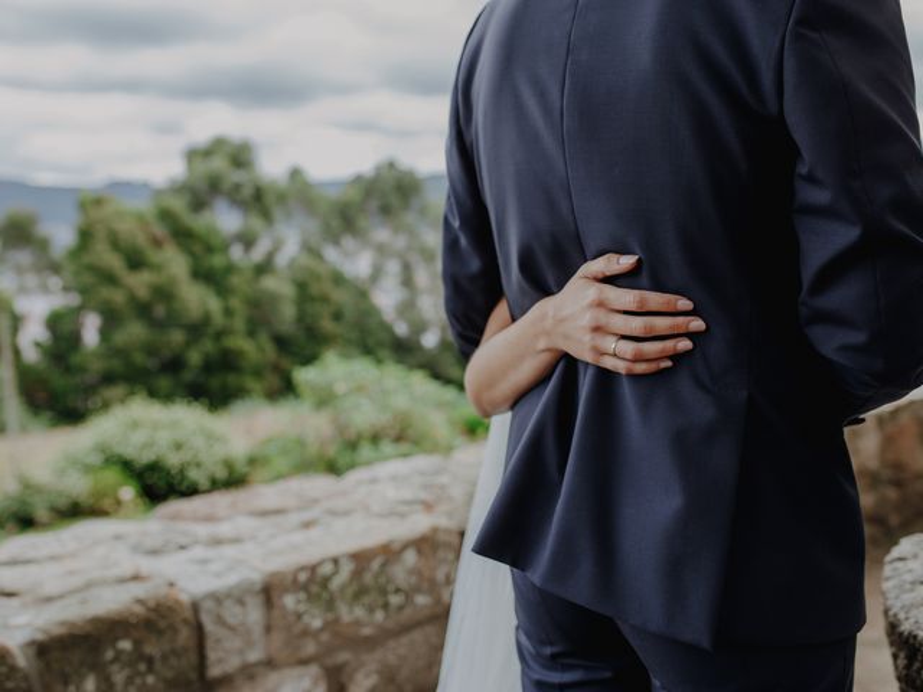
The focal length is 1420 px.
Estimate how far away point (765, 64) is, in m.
1.46
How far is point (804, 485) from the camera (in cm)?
155.1
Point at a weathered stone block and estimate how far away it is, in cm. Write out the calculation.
Position in the image: (359, 587)
Endpoints: (268, 626), (460, 541)
Apparent span = √((460 − 268)² + (626 − 541)²) = 210 px
Physical span ≈ 42.6 cm
Depth = focal length × physical span ÷ apparent span = 1420 × 42.6 ÷ 210 = 288.1 cm
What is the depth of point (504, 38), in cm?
169.2
